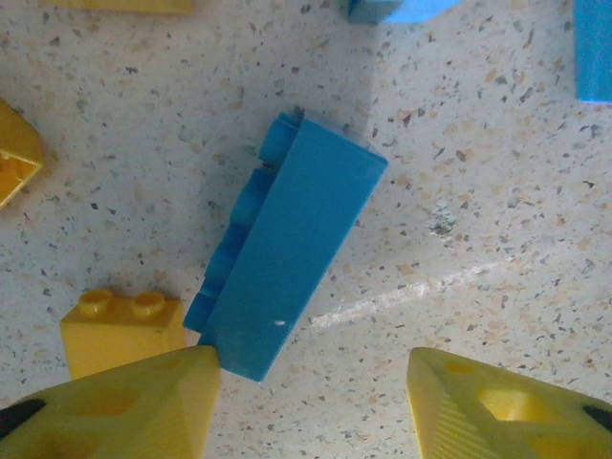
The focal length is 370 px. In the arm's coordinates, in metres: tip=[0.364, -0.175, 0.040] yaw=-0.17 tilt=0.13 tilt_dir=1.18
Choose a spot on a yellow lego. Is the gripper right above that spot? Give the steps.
Yellow lego: pixel (120, 330)
Going straight down, the gripper lands at: (309, 302)
Gap right in the picture ~ -0.056 m
Gap up in the picture ~ 0.000 m
Picture right, in the arm's axes = (cos(yaw), sin(yaw)) = (cos(-0.17), sin(-0.17)) = (0.986, -0.169)
Picture up, in the arm's axes = (-sin(yaw), cos(yaw)) = (0.169, 0.986)
Move = gap right * picture right + gap up * picture up = -0.056 * (0.986, -0.169) + 0.000 * (0.169, 0.986) = (-0.055, 0.009) m
Goal = tip + move = (0.364, -0.175) + (-0.055, 0.009) = (0.309, -0.166) m
Distance to move = sqrt((-0.055)**2 + 0.009**2) = 0.056 m
Lined up (within 0.02 m)? 0.056 >= 0.02, so no
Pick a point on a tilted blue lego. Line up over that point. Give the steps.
Tilted blue lego: pixel (288, 244)
Going straight down, the gripper lands at: (309, 302)
Gap right in the picture ~ -0.005 m
Gap up in the picture ~ 0.031 m
Picture right, in the arm's axes = (cos(yaw), sin(yaw)) = (cos(-0.17), sin(-0.17)) = (0.986, -0.169)
Picture up, in the arm's axes = (-sin(yaw), cos(yaw)) = (0.169, 0.986)
Move = gap right * picture right + gap up * picture up = -0.005 * (0.986, -0.169) + 0.031 * (0.169, 0.986) = (0.000, 0.031) m
Goal = tip + move = (0.364, -0.175) + (0.000, 0.031) = (0.364, -0.144) m
Distance to move = sqrt(0.000**2 + 0.031**2) = 0.031 m
Already lined up (within 0.02 m)? 0.031 >= 0.02, so no
